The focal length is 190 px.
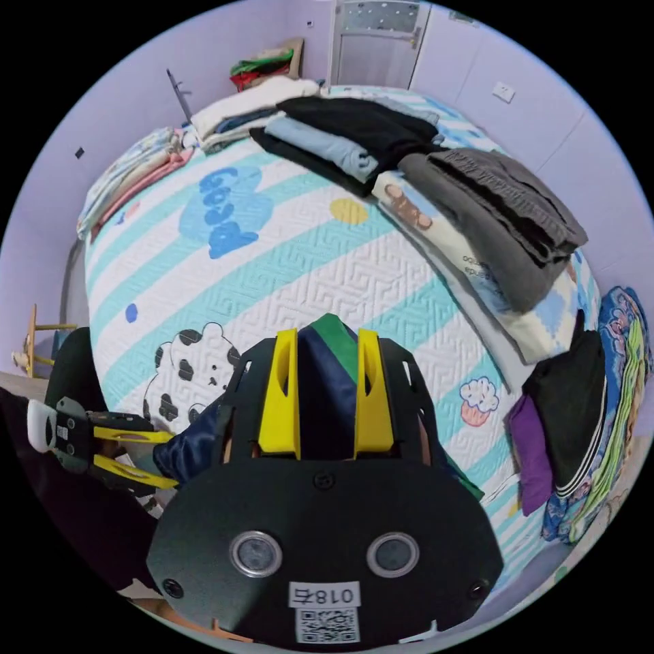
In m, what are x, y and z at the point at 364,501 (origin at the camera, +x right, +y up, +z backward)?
(0.010, -0.045, -0.040)

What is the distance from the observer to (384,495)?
4.0cm

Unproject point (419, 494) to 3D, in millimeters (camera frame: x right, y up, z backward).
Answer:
(26, -45, -40)

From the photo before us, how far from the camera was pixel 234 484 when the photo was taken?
4.2 cm

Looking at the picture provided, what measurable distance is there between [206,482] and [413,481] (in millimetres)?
61

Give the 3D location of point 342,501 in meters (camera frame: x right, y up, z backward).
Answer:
(0.004, -0.045, -0.040)

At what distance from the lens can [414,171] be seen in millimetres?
175

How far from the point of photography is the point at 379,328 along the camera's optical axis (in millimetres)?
213

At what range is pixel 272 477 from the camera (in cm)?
4.5

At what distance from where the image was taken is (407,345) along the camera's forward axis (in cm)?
21.2

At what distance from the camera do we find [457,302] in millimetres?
225

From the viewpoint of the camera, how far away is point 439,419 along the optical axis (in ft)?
0.649

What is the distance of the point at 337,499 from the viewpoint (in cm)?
4.0
